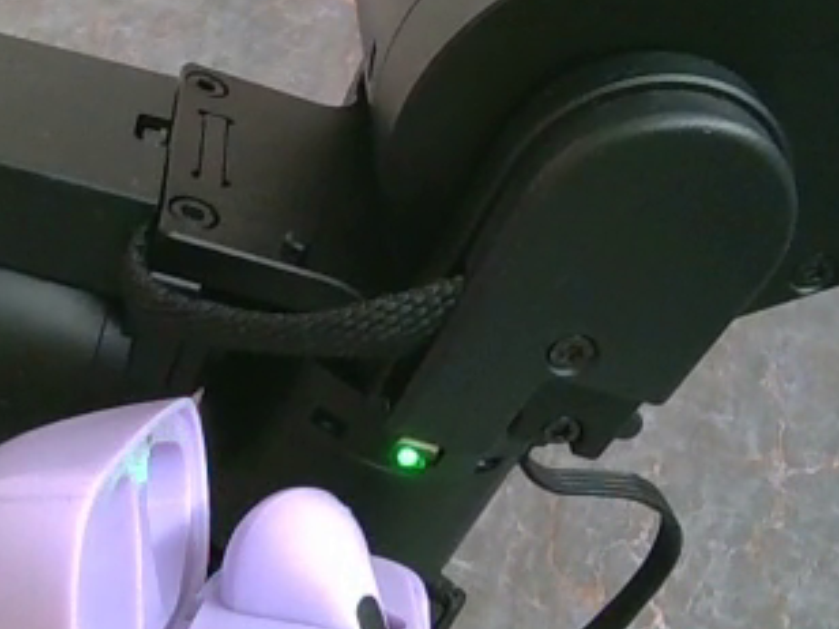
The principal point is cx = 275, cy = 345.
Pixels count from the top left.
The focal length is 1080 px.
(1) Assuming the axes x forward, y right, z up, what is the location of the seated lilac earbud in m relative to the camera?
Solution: (0.087, 0.002, -0.018)
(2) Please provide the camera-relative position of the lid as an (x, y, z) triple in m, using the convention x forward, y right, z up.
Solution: (0.066, -0.013, -0.012)
